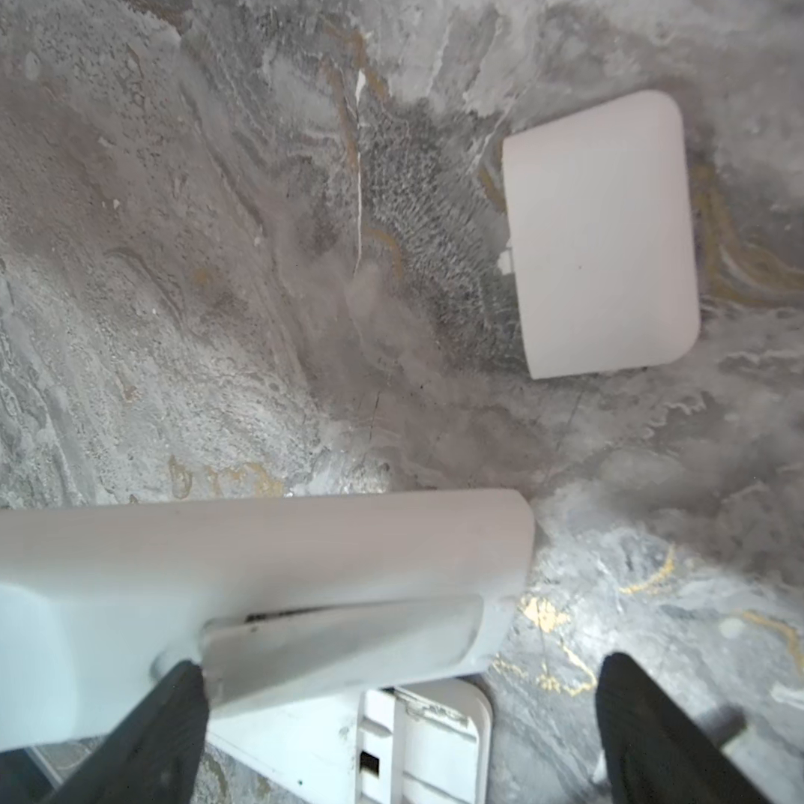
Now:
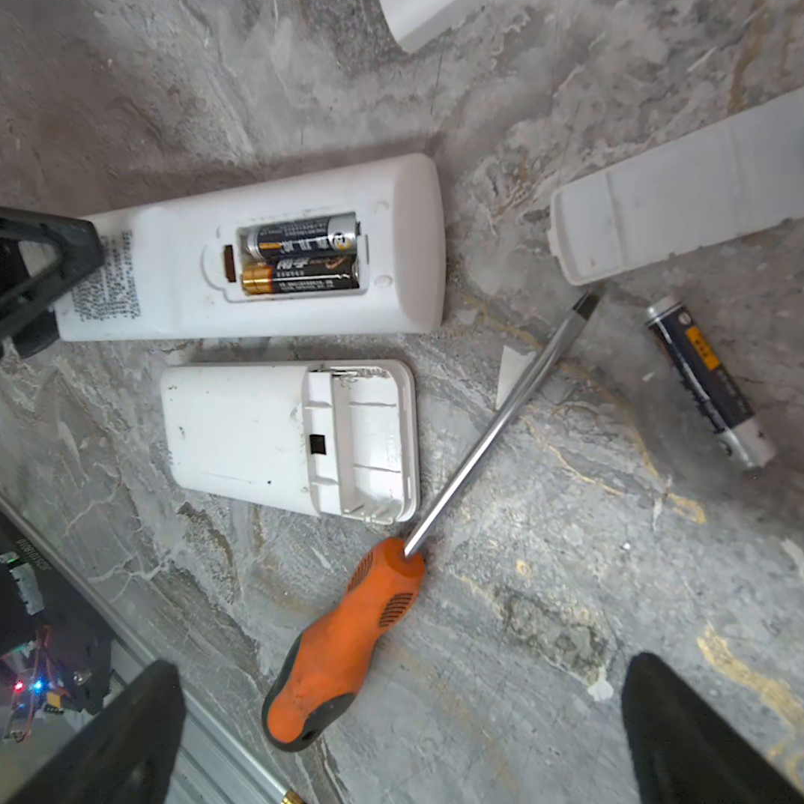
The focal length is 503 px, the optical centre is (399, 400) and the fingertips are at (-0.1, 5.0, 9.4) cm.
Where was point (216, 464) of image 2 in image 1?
[232, 735]
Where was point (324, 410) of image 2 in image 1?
[383, 737]
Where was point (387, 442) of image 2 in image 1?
[453, 771]
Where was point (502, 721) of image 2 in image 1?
out of view
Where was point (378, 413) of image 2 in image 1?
[445, 738]
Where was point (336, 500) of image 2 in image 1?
out of view
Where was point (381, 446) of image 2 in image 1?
[444, 771]
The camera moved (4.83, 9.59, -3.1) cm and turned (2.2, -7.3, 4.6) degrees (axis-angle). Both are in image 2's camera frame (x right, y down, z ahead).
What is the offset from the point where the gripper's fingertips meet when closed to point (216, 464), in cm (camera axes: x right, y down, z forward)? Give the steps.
Same point in image 1: (232, 735)
Lens distortion: small
Without the rotation = (232, 735) rotated by (-2.2, 7.3, -4.6) degrees = (325, 763)
Parallax in y = 763 - 464 = 299 px
Pixels from centre = 763 - 400 = 363 px
Depth = (focal length × move down - pixels from centre × move ahead) / parallax = (503 × 9.59 - 363 × (-3.1)) / 299 = (4823.77 - (-1125.3)) / 299 = 5949.07 / 299 = 19.9 cm
Right of the camera = (x - centre x) × depth / focal length = (216 - 399) × 19.9 / 503 = -7.2 cm
Down from the camera = (y - centre y) × depth / focal length = (464 - 400) × 19.9 / 503 = 2.5 cm
From the fingertips = (right, down, depth) - fingertips = (-7.2, 2.5, 19.9) - (-0.1, 5.0, 9.4) = (-7.1, -2.5, 10.5) cm
Between the fingers? no
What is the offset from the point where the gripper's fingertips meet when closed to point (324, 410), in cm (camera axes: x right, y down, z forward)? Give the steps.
Same point in image 1: (383, 737)
Lens distortion: small
Without the rotation = (383, 737) rotated by (-2.2, 7.3, -4.6) degrees = (477, 766)
Parallax in y = 766 - 410 = 356 px
Pixels from centre = 766 - 400 = 366 px
Depth = (focal length × move down - pixels from centre × move ahead) / parallax = (503 × 9.59 - 366 × (-3.1)) / 356 = (4823.77 - (-1134.6)) / 356 = 5958.37 / 356 = 16.7 cm
Right of the camera = (x - centre x) × depth / focal length = (324 - 399) × 16.7 / 503 = -2.5 cm
Down from the camera = (y - centre y) × depth / focal length = (410 - 400) × 16.7 / 503 = 0.3 cm
From the fingertips = (right, down, depth) - fingertips = (-2.5, 0.3, 16.7) - (-0.1, 5.0, 9.4) = (-2.4, -4.7, 7.3) cm
Between the fingers? no
